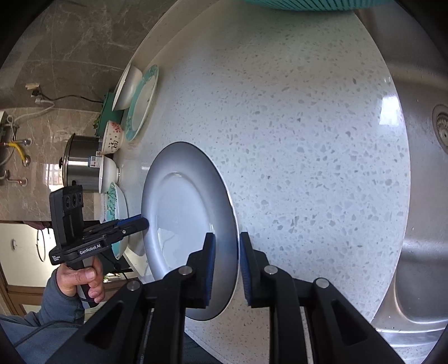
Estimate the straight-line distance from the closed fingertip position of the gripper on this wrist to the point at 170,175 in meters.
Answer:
0.093

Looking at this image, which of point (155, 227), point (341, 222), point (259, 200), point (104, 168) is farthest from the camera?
point (104, 168)

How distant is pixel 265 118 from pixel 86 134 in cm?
88.1

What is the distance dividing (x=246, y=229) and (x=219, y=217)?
0.074 ft

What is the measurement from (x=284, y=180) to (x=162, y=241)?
169mm

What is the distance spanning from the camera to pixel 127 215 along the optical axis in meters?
0.329

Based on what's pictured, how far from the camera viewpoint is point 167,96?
221 millimetres

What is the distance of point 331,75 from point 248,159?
0.084 meters

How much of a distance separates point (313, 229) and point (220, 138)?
98mm

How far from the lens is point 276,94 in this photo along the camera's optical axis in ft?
0.330

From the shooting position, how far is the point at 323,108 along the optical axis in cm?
8.0

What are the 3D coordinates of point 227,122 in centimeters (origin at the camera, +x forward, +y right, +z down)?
(13.3, 0.3, -5.6)

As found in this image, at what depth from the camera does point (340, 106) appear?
0.236ft

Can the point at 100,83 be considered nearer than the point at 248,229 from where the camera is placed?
No

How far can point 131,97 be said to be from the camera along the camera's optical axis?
340mm

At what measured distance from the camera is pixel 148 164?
248 millimetres

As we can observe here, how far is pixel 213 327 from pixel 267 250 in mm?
119

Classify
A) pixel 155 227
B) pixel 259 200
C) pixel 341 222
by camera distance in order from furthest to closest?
pixel 155 227 > pixel 259 200 > pixel 341 222

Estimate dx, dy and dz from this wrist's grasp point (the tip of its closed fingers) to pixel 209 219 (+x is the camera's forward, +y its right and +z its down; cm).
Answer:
(0.5, -1.2, -1.4)

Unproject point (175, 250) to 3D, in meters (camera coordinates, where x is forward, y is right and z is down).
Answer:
(0.178, -0.054, 0.066)

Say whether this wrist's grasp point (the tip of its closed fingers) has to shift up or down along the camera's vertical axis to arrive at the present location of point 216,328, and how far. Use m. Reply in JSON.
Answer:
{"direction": "down", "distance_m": 0.105}

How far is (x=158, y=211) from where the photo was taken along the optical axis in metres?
0.206

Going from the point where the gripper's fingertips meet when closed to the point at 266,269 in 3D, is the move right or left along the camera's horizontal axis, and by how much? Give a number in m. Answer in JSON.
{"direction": "right", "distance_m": 0.019}

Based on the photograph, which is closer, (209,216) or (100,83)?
(209,216)

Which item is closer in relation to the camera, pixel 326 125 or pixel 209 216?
pixel 326 125

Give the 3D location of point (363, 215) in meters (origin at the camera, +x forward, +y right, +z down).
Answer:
(0.065, 0.070, 0.012)

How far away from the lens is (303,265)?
87 mm
